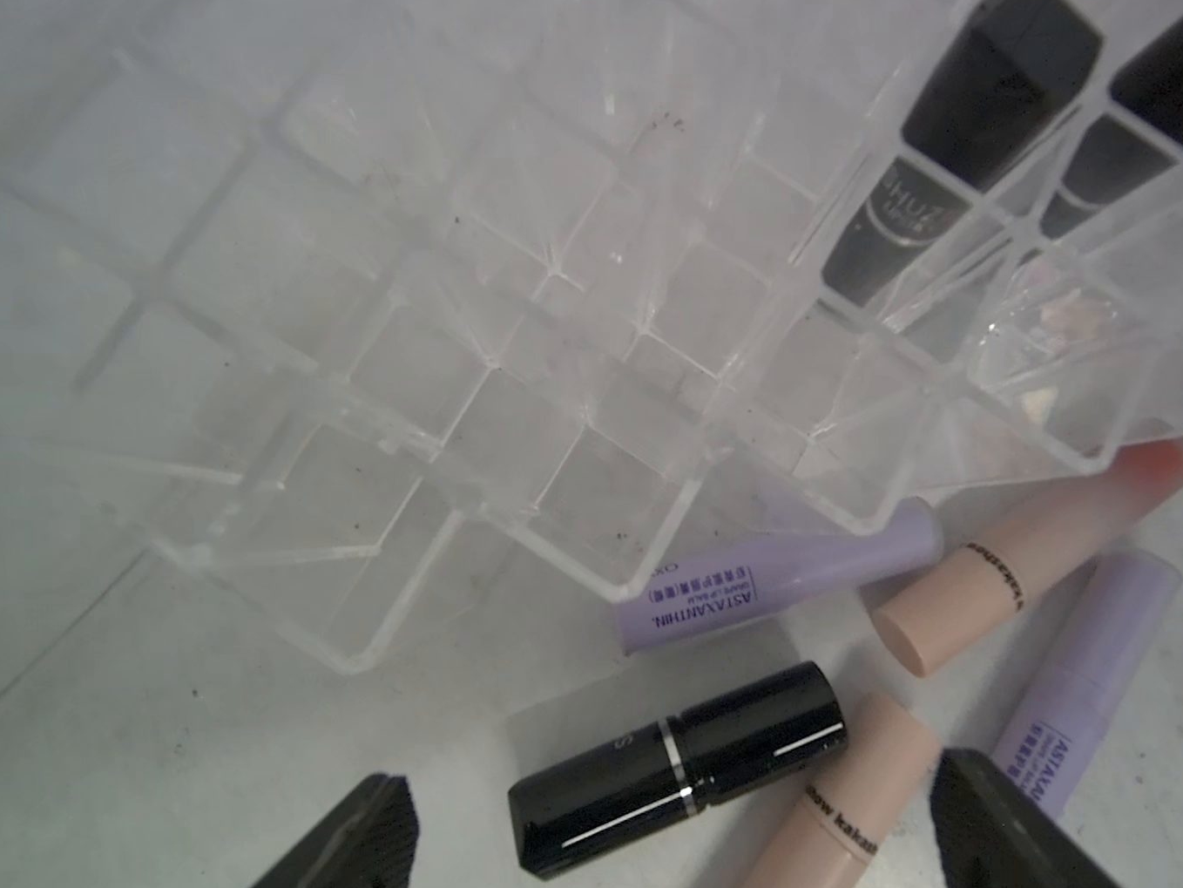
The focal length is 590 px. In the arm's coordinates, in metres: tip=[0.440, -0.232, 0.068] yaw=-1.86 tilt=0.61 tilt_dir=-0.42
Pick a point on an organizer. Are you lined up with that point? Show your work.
Organizer: pixel (280, 478)
Going straight down, the gripper lands at: (622, 712)
Gap right in the picture ≈ -0.082 m
Gap up in the picture ≈ 0.053 m
Picture right, in the arm's axes = (cos(yaw), sin(yaw)) = (cos(-1.86), sin(-1.86)) = (-0.285, -0.958)
Picture up, in the arm's axes = (-sin(yaw), cos(yaw)) = (0.958, -0.285)
Move = gap right × picture right + gap up × picture up = -0.082 × (-0.285, -0.958) + 0.053 × (0.958, -0.285) = (0.074, 0.063) m
New position = tip + move = (0.440, -0.232) + (0.074, 0.063) = (0.514, -0.169) m
Distance to move = √(0.074² + 0.063²) = 0.097 m
Lined up (within 0.02 m)? 0.097 ≥ 0.02, so no
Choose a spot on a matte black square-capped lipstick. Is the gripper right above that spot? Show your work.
Matte black square-capped lipstick: pixel (941, 152)
Going straight down, the gripper lands at: (622, 712)
Gap right in the picture ≈ 0.052 m
Gap up in the picture ≈ 0.101 m
Picture right, in the arm's axes = (cos(yaw), sin(yaw)) = (cos(-1.86), sin(-1.86)) = (-0.285, -0.958)
Picture up, in the arm's axes = (-sin(yaw), cos(yaw)) = (0.958, -0.285)
Move = gap right × picture right + gap up × picture up = 0.052 × (-0.285, -0.958) + 0.101 × (0.958, -0.285) = (0.082, -0.079) m
New position = tip + move = (0.440, -0.232) + (0.082, -0.079) = (0.522, -0.311) m
Distance to move = √(0.082² + (-0.079)²) = 0.114 m
Lined up (within 0.02 m)? 0.114 ≥ 0.02, so no
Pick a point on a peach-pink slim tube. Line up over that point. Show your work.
Peach-pink slim tube: pixel (832, 830)
Going straight down, the gripper lands at: (622, 712)
Gap right in the picture ≈ 0.045 m
Gap up in the picture ≈ -0.021 m
Picture right, in the arm's axes = (cos(yaw), sin(yaw)) = (cos(-1.86), sin(-1.86)) = (-0.285, -0.958)
Picture up, in the arm's axes = (-sin(yaw), cos(yaw)) = (0.958, -0.285)
Move = gap right × picture right + gap up × picture up = 0.045 × (-0.285, -0.958) + (-0.021) × (0.958, -0.285) = (-0.033, -0.037) m
New position = tip + move = (0.440, -0.232) + (-0.033, -0.037) = (0.407, -0.269) m
Distance to move = √((-0.033)² + (-0.037)²) = 0.050 m
Already lined up (within 0.02 m)? 0.050 ≥ 0.02, so no
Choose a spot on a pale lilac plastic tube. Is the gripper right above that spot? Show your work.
Pale lilac plastic tube: pixel (769, 586)
Going straight down, the gripper lands at: (622, 712)
Gap right in the picture ≈ 0.033 m
Gap up in the picture ≈ 0.029 m
Picture right, in the arm's axes = (cos(yaw), sin(yaw)) = (cos(-1.86), sin(-1.86)) = (-0.285, -0.958)
Picture up, in the arm's axes = (-sin(yaw), cos(yaw)) = (0.958, -0.285)
Move = gap right × picture right + gap up × picture up = 0.033 × (-0.285, -0.958) + 0.029 × (0.958, -0.285) = (0.018, -0.040) m
New position = tip + move = (0.440, -0.232) + (0.018, -0.040) = (0.458, -0.272) m
Distance to move = √(0.018² + (-0.040)²) = 0.044 m
Lined up (within 0.02 m)? 0.044 ≥ 0.02, so no
